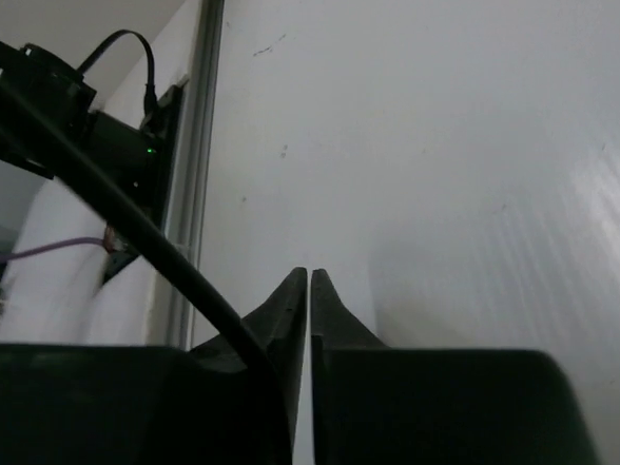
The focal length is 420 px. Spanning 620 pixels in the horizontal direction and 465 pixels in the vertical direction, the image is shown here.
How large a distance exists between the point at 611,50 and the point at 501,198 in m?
0.059

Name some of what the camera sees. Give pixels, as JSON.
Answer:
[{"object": "cable", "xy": [136, 228]}]

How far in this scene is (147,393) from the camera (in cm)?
3.2

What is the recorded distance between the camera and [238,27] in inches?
15.31

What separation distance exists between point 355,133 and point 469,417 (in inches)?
7.40

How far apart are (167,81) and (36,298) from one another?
0.333 metres

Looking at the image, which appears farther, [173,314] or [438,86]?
[173,314]

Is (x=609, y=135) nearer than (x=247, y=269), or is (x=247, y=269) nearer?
(x=609, y=135)

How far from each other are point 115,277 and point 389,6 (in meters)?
0.296

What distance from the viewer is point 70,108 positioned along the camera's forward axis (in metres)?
0.315

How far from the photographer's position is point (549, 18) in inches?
5.87

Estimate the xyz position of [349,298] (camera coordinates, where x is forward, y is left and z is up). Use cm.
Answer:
(17.1, -1.6, -2.7)

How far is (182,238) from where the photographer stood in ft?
1.013

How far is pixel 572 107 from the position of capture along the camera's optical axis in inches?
5.18

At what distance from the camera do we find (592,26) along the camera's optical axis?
0.446 ft

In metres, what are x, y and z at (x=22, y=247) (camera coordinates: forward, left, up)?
(0.771, 0.527, -0.027)

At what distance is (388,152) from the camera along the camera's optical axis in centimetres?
18.5

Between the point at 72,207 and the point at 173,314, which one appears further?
the point at 72,207
